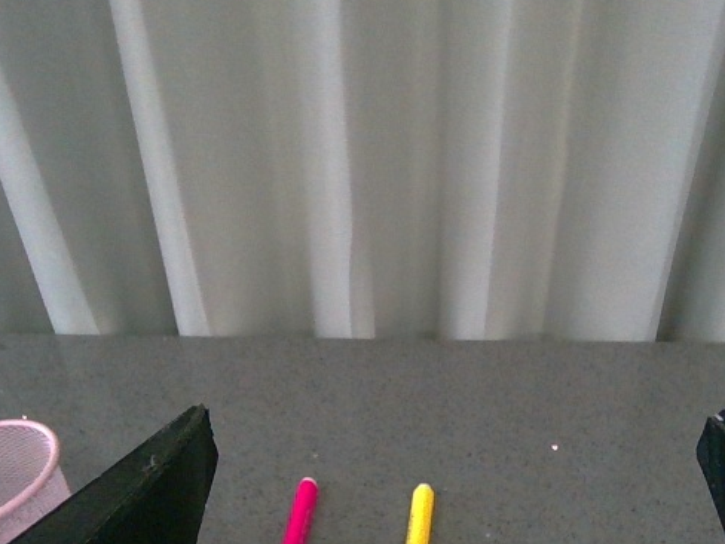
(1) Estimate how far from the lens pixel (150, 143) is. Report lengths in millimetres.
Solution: 551 millimetres
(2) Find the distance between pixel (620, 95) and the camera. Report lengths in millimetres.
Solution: 521 millimetres
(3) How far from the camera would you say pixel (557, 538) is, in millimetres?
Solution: 403 millimetres
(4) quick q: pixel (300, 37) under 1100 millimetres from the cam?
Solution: Yes
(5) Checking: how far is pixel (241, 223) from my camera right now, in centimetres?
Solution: 62.6 centimetres
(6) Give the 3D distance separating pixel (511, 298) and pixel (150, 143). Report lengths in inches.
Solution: 15.3 inches
